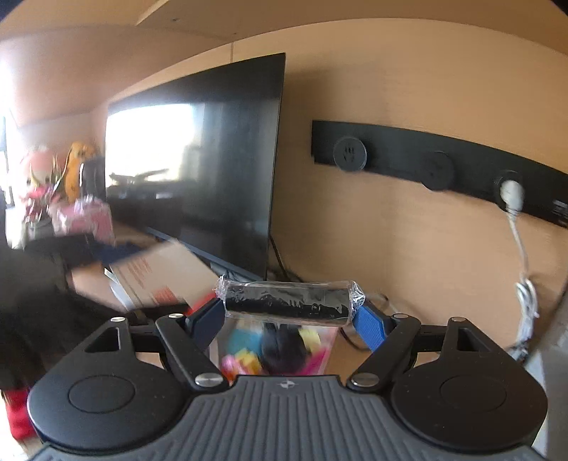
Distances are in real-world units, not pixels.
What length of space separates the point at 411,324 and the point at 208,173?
484 mm

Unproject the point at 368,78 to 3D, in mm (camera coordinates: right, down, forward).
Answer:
(136, -275, 378)

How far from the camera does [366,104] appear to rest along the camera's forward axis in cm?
39.7

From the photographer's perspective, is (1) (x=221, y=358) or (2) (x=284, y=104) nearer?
(1) (x=221, y=358)

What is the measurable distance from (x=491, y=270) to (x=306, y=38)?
21.51 inches

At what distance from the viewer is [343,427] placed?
1.62 inches

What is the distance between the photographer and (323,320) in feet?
0.404

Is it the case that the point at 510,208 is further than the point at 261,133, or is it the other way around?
the point at 261,133

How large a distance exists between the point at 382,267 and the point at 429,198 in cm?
16.2

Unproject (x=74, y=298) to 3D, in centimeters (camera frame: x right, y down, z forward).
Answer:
(-14.4, 3.9, 13.1)

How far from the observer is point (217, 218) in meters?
0.516

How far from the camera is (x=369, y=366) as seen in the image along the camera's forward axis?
0.201 feet

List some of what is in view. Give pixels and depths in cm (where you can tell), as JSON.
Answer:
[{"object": "notepad", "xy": [160, 276], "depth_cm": 21.1}, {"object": "large dark monitor", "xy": [213, 170], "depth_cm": 48.6}, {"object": "black plush", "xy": [280, 349], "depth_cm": 36.7}, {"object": "black socket strip", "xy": [426, 163], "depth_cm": 34.7}, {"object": "white cable", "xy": [518, 241]}, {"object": "pink box", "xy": [324, 351]}]

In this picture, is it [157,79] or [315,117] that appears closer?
[315,117]

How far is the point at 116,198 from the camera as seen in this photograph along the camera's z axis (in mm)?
735

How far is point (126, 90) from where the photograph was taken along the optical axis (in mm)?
836

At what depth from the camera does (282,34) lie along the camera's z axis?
427 millimetres

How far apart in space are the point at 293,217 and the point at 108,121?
724mm
